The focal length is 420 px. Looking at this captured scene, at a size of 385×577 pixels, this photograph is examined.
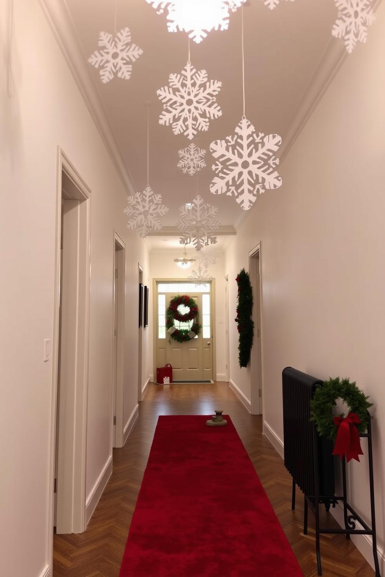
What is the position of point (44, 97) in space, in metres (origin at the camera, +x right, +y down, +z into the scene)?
(-0.74, -0.96, 2.08)

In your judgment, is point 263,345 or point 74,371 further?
point 263,345

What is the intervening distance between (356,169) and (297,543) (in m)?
2.32

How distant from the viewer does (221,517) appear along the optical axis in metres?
2.92

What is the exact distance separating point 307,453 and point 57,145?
2448 millimetres

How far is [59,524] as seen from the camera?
9.05 feet

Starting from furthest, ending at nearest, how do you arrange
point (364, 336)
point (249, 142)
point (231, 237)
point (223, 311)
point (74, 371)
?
point (223, 311)
point (231, 237)
point (74, 371)
point (364, 336)
point (249, 142)

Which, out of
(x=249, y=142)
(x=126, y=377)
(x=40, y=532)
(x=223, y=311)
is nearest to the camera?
(x=249, y=142)

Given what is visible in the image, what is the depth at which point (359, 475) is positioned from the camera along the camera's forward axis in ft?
8.19

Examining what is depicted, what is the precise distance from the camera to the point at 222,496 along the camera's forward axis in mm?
3295

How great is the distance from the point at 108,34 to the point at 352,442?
2172mm

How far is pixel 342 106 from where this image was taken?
268cm

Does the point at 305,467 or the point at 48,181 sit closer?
the point at 48,181

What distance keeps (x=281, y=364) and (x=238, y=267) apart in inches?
130

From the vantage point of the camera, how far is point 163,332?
9.68 metres

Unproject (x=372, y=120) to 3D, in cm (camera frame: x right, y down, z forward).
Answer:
(98, -92, 227)

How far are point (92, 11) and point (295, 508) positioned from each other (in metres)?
3.50

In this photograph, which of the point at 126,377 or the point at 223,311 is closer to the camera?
the point at 126,377

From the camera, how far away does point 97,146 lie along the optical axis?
3.43 m

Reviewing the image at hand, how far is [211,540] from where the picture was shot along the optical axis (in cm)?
261

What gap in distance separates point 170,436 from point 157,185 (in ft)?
10.4

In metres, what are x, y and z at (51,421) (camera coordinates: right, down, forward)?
(-0.74, 0.70, 2.18)

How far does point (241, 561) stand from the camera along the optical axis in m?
2.37
